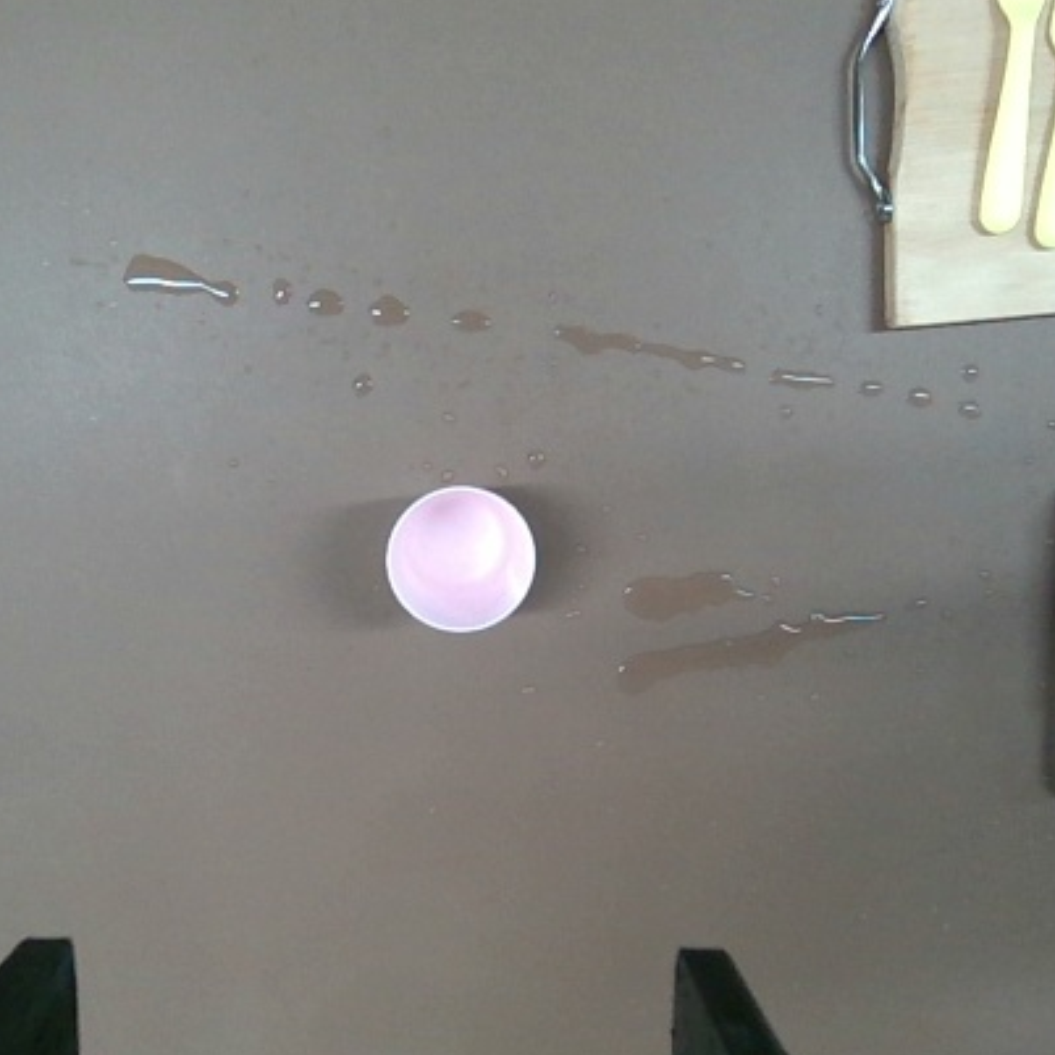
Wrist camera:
Query: Am I right that the pink cup is wider than 40mm? Reply YES or NO.
Result: YES.
Query: How far from the camera would you say the pink cup is? Tell me briefly.
Result: Close to 585mm.
